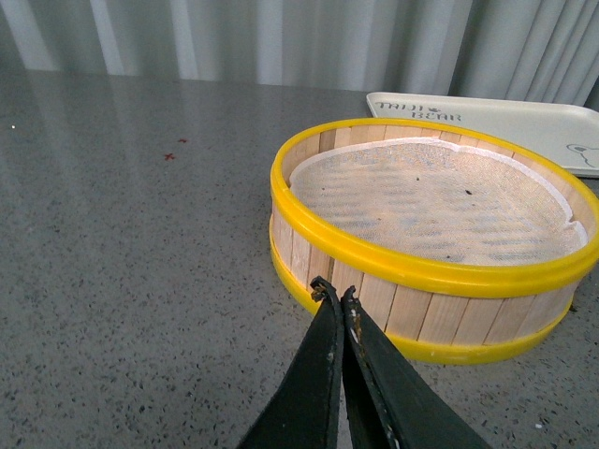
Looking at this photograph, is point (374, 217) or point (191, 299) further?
point (374, 217)

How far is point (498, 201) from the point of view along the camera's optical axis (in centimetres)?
30.7

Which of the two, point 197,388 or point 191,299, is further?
point 191,299

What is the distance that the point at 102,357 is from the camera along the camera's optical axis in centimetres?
20.2

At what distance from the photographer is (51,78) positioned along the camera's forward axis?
2.263 feet

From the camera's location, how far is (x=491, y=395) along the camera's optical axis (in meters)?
0.195

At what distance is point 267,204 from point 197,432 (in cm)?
21.0

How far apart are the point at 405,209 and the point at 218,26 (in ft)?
1.795

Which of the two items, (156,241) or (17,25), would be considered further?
(17,25)

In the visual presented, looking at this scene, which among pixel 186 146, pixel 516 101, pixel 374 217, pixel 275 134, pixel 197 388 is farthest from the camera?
pixel 516 101

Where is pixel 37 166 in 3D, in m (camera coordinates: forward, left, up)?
(0.386, 0.273, 0.067)

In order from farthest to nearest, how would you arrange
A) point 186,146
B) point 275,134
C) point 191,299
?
point 275,134, point 186,146, point 191,299

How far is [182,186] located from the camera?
365 millimetres

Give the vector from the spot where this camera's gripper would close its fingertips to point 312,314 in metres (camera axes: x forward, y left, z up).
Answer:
(0.134, 0.001, -0.032)

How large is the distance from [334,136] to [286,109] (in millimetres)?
281

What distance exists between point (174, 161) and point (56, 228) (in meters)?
0.146

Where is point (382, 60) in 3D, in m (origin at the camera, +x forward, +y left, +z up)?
(0.670, -0.150, 0.306)

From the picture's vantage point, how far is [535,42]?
2.066 ft

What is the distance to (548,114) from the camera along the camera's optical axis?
0.629 metres

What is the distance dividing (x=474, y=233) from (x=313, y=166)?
0.139 meters

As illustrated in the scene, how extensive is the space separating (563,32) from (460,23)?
0.550 ft

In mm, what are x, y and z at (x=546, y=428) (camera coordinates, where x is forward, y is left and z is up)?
(182, -121, -98)

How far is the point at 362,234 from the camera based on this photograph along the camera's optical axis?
0.259 metres

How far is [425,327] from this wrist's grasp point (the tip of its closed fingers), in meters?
0.116

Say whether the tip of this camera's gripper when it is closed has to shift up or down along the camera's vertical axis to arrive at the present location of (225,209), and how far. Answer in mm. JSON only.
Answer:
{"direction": "up", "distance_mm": 40}

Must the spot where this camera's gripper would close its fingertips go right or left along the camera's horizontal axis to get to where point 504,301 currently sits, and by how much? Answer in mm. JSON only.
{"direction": "right", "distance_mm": 93}

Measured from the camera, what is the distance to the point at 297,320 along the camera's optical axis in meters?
0.232
